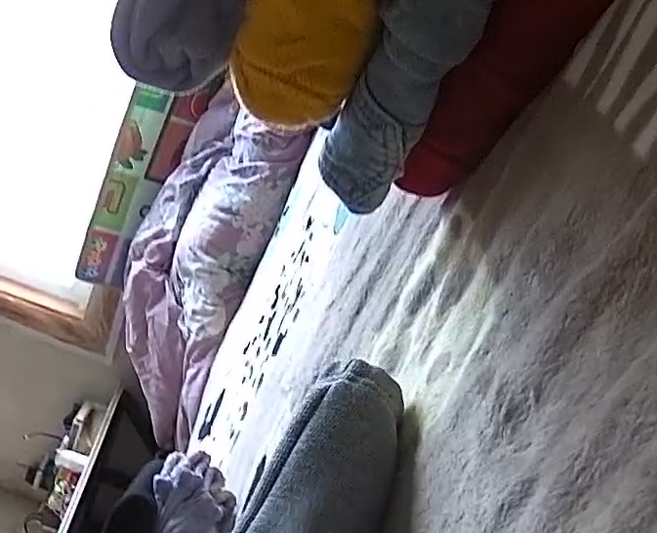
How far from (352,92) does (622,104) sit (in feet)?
0.484

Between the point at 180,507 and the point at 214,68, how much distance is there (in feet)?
1.207

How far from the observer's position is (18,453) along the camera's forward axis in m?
2.236

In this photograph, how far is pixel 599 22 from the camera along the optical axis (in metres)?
0.272

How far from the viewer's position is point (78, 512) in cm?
173.5

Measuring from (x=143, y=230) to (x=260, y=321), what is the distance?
84.5 centimetres

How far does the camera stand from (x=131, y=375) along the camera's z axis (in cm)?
207.7

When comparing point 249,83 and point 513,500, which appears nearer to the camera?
point 513,500

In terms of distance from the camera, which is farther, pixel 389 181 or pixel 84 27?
pixel 84 27

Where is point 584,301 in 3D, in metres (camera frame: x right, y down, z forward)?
(0.075, 0.008, 0.204)

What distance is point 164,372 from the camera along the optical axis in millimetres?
1708

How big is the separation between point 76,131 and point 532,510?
189.6cm

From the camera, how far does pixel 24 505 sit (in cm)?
230.6

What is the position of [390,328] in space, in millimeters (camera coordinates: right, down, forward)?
(33, 33, 389)

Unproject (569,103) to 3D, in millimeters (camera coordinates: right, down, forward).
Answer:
(96, -67, 274)

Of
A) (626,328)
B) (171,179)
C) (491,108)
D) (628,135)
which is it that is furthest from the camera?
(171,179)

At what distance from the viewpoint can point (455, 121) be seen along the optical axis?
1.103 feet

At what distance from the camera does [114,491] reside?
2.237m

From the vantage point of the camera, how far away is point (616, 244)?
19.8 centimetres

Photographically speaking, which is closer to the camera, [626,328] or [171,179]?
[626,328]

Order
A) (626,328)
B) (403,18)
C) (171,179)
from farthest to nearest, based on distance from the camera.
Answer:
1. (171,179)
2. (403,18)
3. (626,328)

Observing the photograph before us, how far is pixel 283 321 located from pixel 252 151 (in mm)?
718

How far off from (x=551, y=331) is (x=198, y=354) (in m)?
1.382
